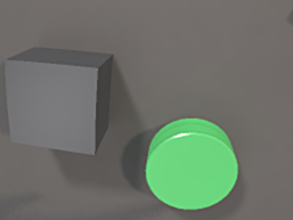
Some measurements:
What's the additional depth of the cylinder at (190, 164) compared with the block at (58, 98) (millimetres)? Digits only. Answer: 21
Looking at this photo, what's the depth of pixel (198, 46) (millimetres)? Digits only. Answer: 153
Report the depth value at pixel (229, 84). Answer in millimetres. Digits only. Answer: 159
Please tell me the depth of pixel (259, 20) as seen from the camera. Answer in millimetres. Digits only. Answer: 144
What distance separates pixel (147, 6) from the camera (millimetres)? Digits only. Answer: 148
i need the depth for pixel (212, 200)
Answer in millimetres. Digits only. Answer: 164
